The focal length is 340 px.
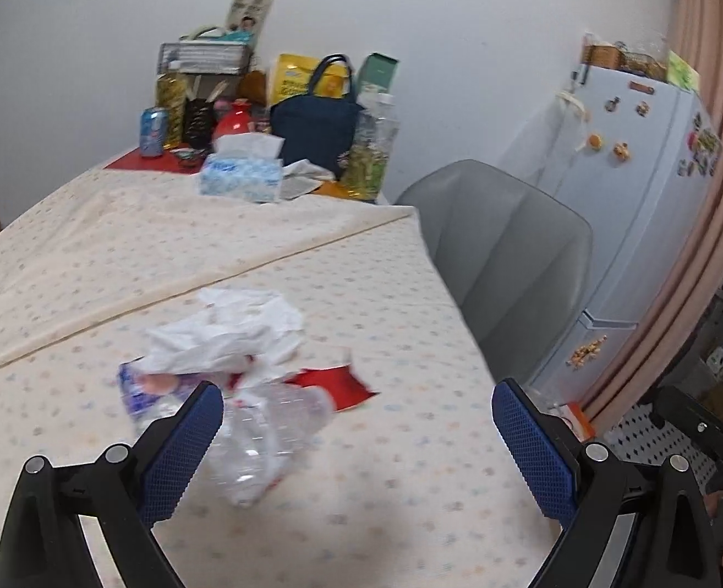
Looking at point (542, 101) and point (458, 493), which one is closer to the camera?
point (458, 493)

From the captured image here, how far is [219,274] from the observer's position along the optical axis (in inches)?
13.66

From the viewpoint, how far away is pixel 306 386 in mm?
243

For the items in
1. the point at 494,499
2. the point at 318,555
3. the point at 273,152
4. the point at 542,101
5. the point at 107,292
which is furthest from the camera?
the point at 542,101

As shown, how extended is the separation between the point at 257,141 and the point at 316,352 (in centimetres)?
38.7

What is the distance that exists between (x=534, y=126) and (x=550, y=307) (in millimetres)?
869

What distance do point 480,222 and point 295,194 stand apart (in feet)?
1.38

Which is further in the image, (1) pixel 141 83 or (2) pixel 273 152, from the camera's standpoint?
(1) pixel 141 83

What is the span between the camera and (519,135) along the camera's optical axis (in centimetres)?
109.1

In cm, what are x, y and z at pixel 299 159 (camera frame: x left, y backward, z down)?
(13.9, -70.7, -30.0)

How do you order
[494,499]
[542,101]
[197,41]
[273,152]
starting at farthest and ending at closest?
[542,101]
[197,41]
[273,152]
[494,499]

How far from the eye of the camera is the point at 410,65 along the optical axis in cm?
90.9

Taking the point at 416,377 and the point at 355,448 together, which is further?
the point at 416,377

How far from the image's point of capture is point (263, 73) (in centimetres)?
83.1

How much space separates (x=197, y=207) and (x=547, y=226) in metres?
0.67

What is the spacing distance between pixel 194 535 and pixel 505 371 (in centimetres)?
63.5

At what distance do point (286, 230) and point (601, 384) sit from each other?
151.9 cm

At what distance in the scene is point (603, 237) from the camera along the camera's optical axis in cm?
90.0

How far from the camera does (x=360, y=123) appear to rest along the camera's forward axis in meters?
0.64

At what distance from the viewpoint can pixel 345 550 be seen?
0.17 meters

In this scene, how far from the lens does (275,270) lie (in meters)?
0.40

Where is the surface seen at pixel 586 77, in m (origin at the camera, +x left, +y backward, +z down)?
(-0.874, -0.885, -0.828)

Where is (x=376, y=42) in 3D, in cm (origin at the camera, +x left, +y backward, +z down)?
(-5.1, -84.9, -79.0)
